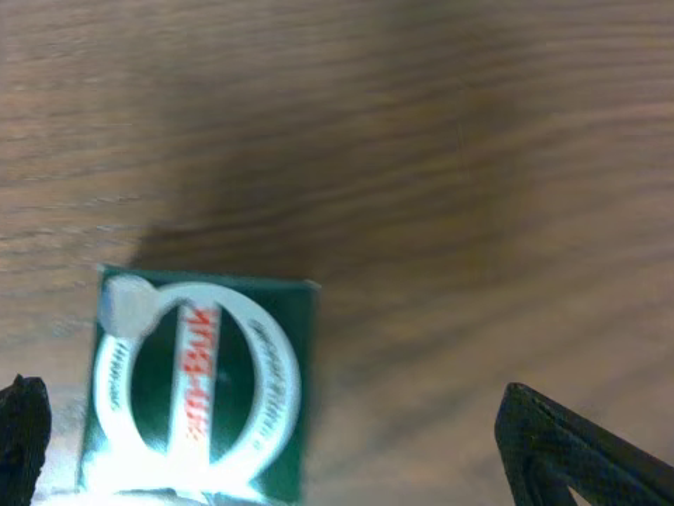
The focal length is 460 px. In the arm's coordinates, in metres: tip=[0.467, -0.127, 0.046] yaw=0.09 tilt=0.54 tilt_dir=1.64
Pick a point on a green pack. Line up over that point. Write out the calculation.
Green pack: pixel (194, 433)
Where the gripper would land: (270, 391)
Offset right in the image ≈ -0.020 m
Offset up in the image ≈ -0.011 m
Image right, in the arm's axes = (cos(yaw), sin(yaw)) = (cos(0.09), sin(0.09)) = (0.996, 0.090)
Image up, in the arm's axes = (-sin(yaw), cos(yaw)) = (-0.090, 0.996)
Move = offset right * image right + offset up * image up = -0.020 * (0.996, 0.090) + (-0.011) * (-0.090, 0.996) = (-0.019, -0.013) m
Target = tip + move = (0.467, -0.127) + (-0.019, -0.013) = (0.448, -0.140) m
Length of the move = sqrt((-0.019)^2 + (-0.013)^2) = 0.023 m
Lined up already (within 0.02 m)? 0.023 >= 0.02, so no
